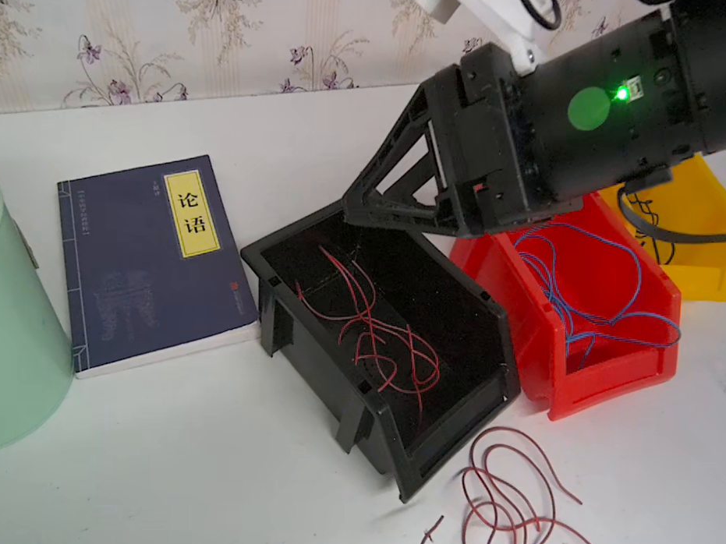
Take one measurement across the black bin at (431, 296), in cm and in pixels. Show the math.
Real size: about 18.4 cm
Edge pixels: (279, 230), (473, 432)
Size in pixels = sqrt((473 - 279)^2 + (432 - 230)^2) = 280 px
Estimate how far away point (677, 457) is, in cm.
40.6
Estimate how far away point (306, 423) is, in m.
0.370
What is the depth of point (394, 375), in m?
0.399
